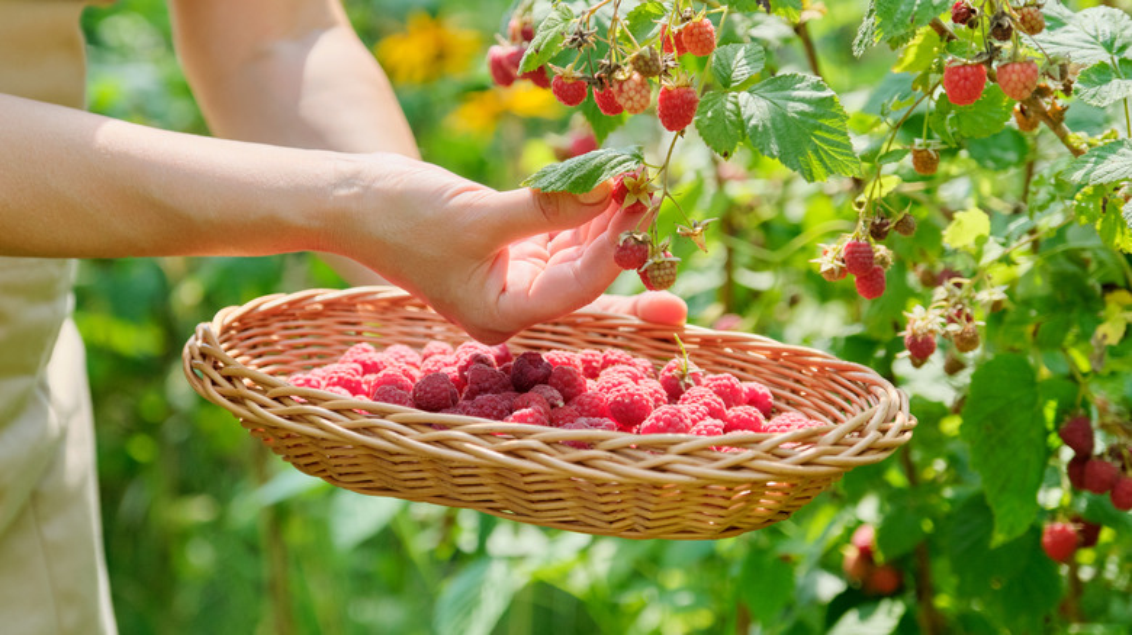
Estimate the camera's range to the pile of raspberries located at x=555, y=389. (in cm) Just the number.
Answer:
81.0
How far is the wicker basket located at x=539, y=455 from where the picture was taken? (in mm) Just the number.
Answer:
694
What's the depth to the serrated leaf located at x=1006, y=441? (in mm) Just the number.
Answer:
838
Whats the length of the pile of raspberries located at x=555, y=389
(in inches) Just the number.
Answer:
10.2
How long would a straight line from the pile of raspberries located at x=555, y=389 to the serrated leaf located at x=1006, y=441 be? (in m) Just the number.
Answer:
0.228
